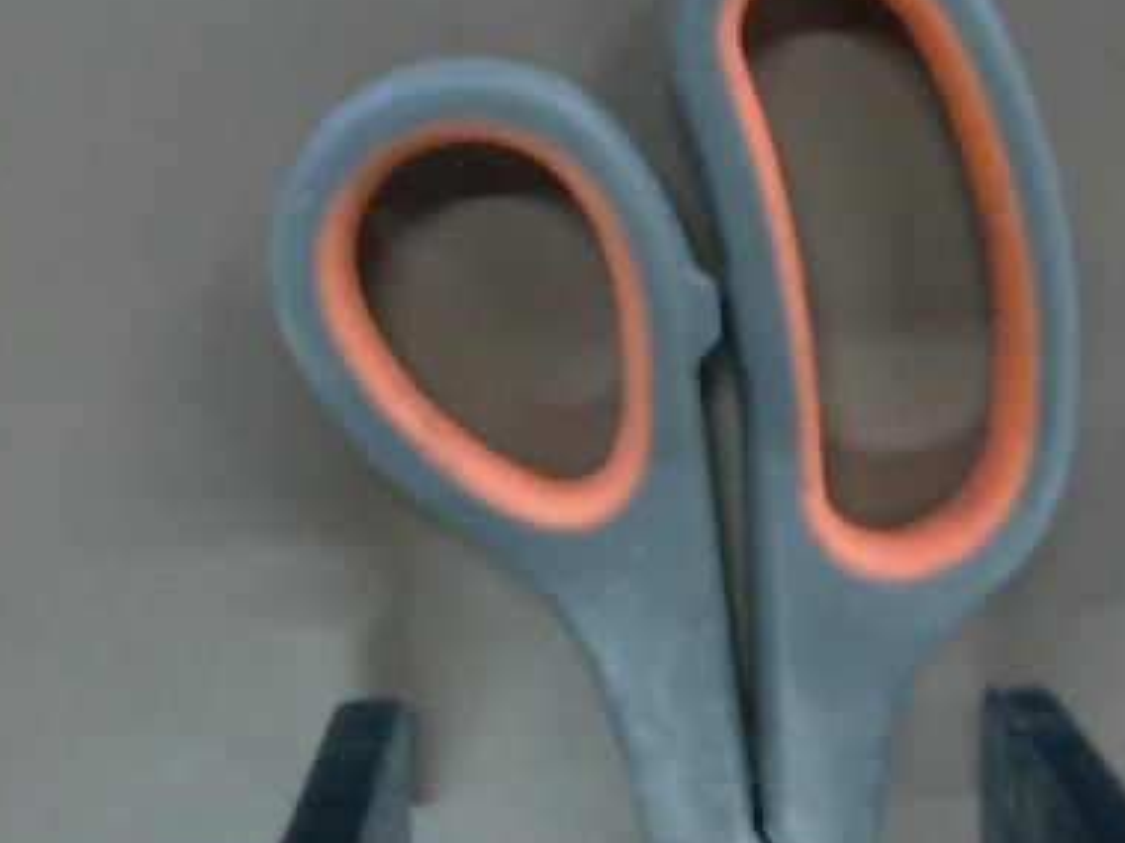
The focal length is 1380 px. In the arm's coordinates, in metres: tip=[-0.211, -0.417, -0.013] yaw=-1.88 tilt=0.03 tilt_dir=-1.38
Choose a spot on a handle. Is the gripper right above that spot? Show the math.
Handle: pixel (856, 601)
Going straight down, the gripper lands at: (691, 762)
Error right in the image ≈ 0.015 m
Error up in the image ≈ 0.025 m
Image right, in the arm's axes = (cos(yaw), sin(yaw)) = (cos(-1.88), sin(-1.88)) = (-0.304, -0.953)
Image up, in the arm's axes = (-sin(yaw), cos(yaw)) = (0.953, -0.304)
Move = error right × image right + error up × image up = 0.015 × (-0.304, -0.953) + 0.025 × (0.953, -0.304) = (0.019, -0.022) m
Goal = tip + move = (-0.211, -0.417) + (0.019, -0.022) = (-0.192, -0.439) m
Length of the move = √(0.019² + (-0.022)²) = 0.029 m
Lined up (within 0.02 m)? 0.029 ≥ 0.02, so no
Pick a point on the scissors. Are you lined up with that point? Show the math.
Scissors: pixel (764, 823)
Going straight down, the gripper lands at: (691, 762)
Error right in the image ≈ 0.006 m
Error up in the image ≈ 0.000 m
Image right, in the arm's axes = (cos(yaw), sin(yaw)) = (cos(-1.88), sin(-1.88)) = (-0.304, -0.953)
Image up, in the arm's axes = (-sin(yaw), cos(yaw)) = (0.953, -0.304)
Move = error right × image right + error up × image up = 0.006 × (-0.304, -0.953) + 0.000 × (0.953, -0.304) = (-0.002, -0.006) m
Goal = tip + move = (-0.211, -0.417) + (-0.002, -0.006) = (-0.213, -0.423) m
Length of the move = √((-0.002)² + (-0.006)²) = 0.006 m
Lined up (within 0.02 m)? 0.006 < 0.02, so yes
